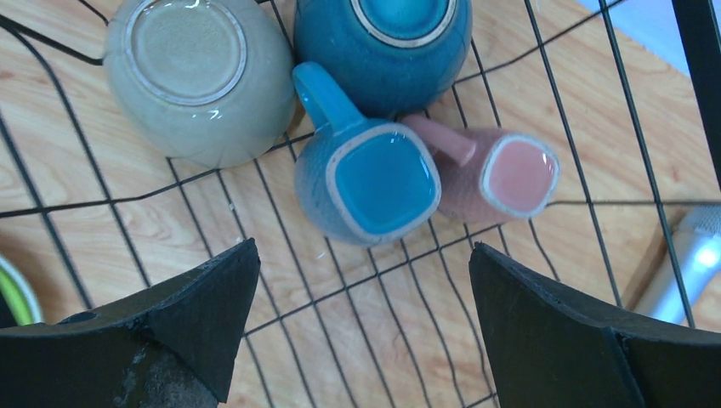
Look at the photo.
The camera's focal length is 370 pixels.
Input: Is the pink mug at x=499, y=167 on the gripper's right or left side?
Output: right
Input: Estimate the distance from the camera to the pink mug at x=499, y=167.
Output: 0.195 metres
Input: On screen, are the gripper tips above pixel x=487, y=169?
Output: no
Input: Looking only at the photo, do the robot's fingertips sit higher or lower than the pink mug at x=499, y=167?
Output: lower
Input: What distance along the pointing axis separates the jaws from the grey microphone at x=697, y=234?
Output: 0.105 metres
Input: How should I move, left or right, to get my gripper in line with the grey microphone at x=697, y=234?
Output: right
